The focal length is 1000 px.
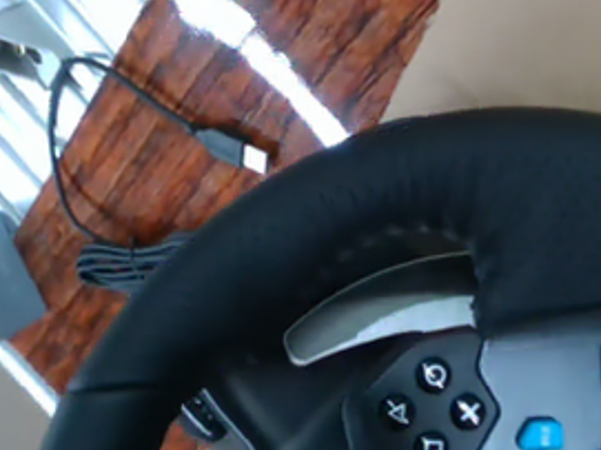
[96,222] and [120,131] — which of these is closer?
[120,131]

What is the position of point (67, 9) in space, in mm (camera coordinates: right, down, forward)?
(-115, -106, 510)

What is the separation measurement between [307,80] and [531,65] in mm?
108

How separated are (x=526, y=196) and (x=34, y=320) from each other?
17.87 inches

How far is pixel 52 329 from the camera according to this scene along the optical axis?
65.6 centimetres

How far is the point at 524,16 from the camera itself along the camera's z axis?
0.361m

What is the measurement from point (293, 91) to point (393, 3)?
70mm

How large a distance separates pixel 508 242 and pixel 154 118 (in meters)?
0.289

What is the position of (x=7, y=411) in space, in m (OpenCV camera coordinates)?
(-0.635, 0.405, 2.199)

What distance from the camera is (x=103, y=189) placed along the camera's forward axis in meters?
0.557

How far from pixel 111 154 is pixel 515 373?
333 mm

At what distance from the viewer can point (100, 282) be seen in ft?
1.877

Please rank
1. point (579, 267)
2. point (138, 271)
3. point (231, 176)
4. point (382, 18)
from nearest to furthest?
point (579, 267) < point (382, 18) < point (231, 176) < point (138, 271)

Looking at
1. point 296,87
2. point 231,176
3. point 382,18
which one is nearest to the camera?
point 382,18

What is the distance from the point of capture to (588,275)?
25.2 centimetres

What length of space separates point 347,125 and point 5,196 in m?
0.266

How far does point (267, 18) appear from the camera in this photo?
436mm

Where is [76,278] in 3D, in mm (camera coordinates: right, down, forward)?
(-135, 32, 612)

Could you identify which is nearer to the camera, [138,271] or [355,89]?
[355,89]

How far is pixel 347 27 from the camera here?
0.414 metres

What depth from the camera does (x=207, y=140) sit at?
0.482 m

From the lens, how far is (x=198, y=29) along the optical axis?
462 millimetres
